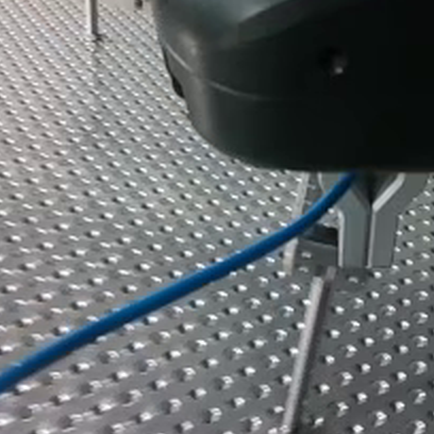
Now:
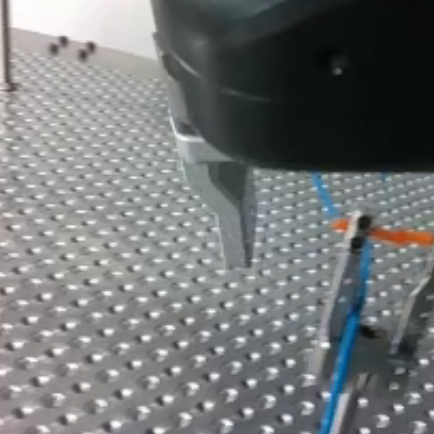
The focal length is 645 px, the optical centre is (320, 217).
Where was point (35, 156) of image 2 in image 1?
[113, 98]
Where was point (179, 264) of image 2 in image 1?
[228, 200]
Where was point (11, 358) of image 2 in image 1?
[74, 266]
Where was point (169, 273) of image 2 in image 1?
[217, 207]
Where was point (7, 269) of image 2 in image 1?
[79, 192]
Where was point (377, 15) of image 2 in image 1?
on the gripper
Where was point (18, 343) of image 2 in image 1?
[81, 255]
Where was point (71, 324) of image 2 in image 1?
[127, 243]
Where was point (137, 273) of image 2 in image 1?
[189, 205]
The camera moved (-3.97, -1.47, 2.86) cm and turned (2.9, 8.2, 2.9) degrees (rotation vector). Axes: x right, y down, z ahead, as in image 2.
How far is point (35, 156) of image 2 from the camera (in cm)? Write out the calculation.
Match in image 1: (113, 98)
Lens distortion: small
Corrected for the turn = (113, 98) rotated by (-2.9, -8.2, -2.9) degrees = (2, 139)
Disparity in x = 2 − 35 = -33 px
Pixels from centre = 2 − 320 = -318 px
Depth = (focal length × move right − pixels from centre × move ahead) ÷ disparity = (645 × (-3.97) − (-318) × 2.86) ÷ (-33) = (-2560.65 − (-909.48)) ÷ (-33) = -1651.17 ÷ (-33) = 50.0 cm
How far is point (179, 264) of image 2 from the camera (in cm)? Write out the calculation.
Match in image 1: (228, 200)
Lens distortion: small
Corrected for the turn = (228, 200) rotated by (-2.9, -8.2, -2.9) degrees = (131, 240)
Disparity in x = 131 − 179 = -48 px
Pixels from centre = 131 − 320 = -189 px
Depth = (focal length × move right − pixels from centre × move ahead) ÷ disparity = (645 × (-3.97) − (-189) × 2.86) ÷ (-48) = (-2560.65 − (-540.54)) ÷ (-48) = -2020.11 ÷ (-48) = 42.1 cm
